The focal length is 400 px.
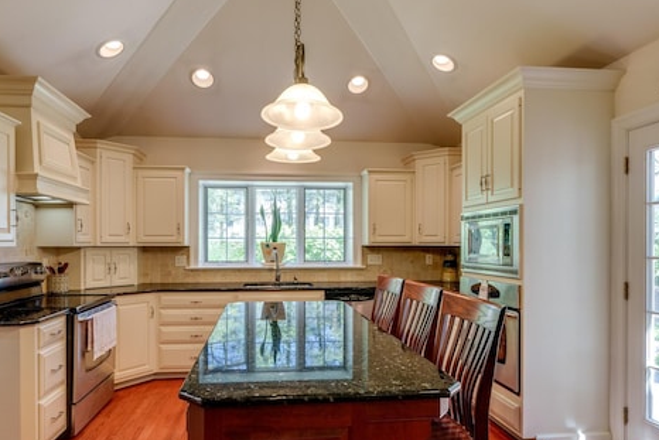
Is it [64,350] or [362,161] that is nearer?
[64,350]

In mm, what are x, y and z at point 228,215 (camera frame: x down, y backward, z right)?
(-38, -4295, -1114)

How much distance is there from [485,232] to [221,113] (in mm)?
2618

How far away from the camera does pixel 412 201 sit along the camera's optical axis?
4207 millimetres

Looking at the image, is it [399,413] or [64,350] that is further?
[64,350]

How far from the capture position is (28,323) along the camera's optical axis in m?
2.06

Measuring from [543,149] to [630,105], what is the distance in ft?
1.74

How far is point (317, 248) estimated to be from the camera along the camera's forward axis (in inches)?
174

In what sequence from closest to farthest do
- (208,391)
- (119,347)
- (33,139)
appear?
(208,391), (33,139), (119,347)

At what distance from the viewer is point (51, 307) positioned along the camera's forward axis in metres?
2.48

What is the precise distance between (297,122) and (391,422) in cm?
129

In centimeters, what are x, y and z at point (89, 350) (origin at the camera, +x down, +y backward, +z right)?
(89, -258, -164)

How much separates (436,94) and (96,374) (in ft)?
11.8

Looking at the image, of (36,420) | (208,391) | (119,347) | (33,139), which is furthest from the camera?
(119,347)

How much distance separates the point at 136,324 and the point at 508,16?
11.8ft

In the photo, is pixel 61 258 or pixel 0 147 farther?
pixel 61 258

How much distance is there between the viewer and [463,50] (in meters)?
3.07

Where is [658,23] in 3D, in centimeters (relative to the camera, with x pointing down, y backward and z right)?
(-103, -228, 172)

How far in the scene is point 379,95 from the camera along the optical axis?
387 centimetres

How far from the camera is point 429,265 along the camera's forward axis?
4455 millimetres

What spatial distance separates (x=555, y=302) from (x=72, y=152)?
3.50 metres

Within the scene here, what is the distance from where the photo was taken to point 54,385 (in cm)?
227

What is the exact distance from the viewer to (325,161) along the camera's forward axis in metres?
4.33
